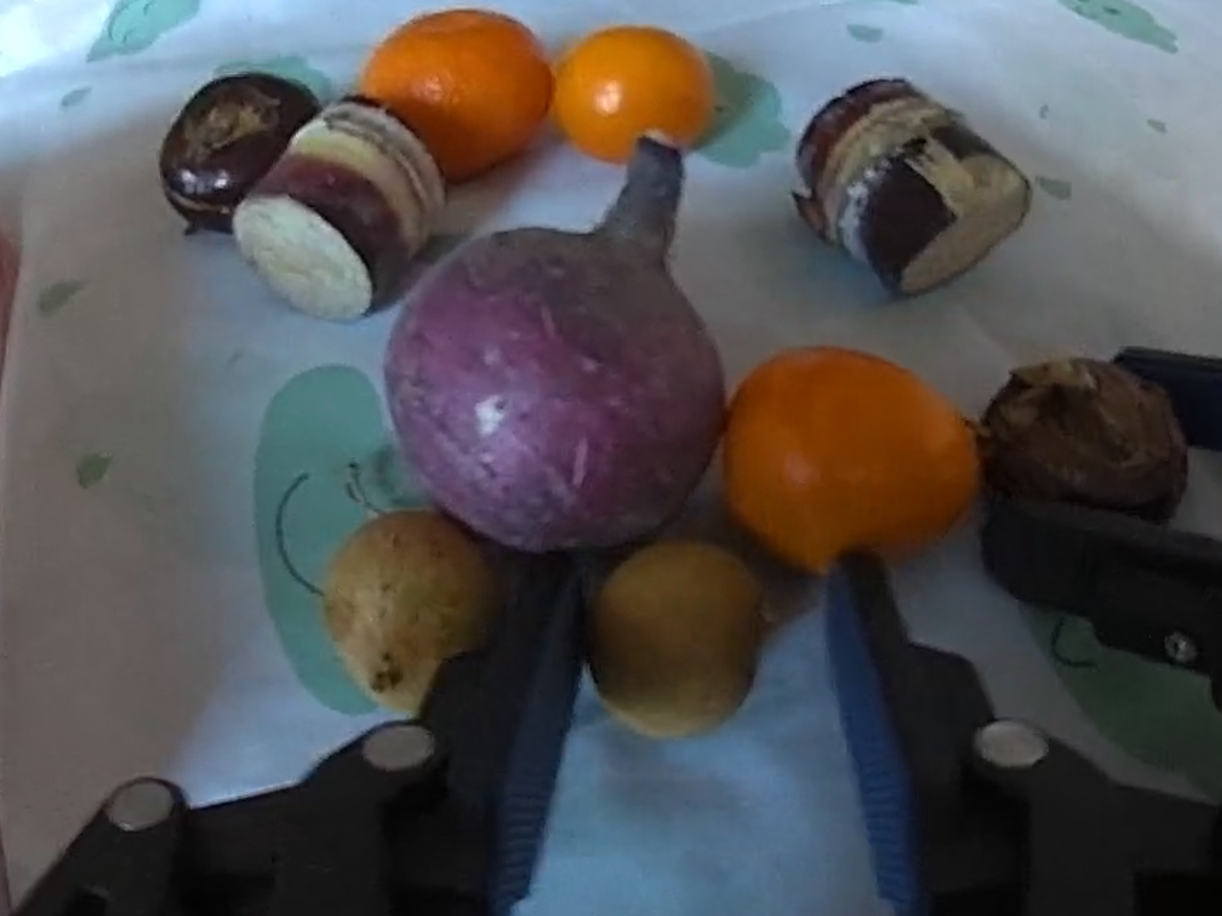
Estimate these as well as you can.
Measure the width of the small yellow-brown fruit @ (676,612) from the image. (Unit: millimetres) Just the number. 22
